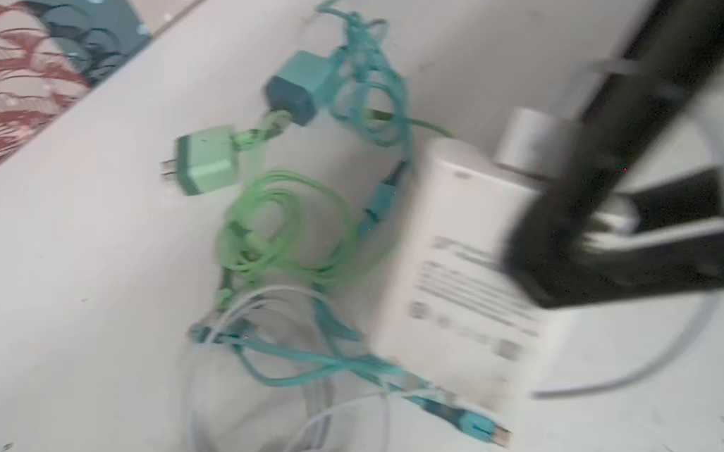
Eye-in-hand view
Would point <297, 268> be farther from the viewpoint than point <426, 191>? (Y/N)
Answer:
Y
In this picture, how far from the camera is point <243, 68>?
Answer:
0.414 m
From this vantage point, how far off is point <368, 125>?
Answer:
0.364 m
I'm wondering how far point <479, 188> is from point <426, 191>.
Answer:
0.012 m
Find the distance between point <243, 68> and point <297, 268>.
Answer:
0.208 m
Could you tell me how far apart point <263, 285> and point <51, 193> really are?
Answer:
0.230 m
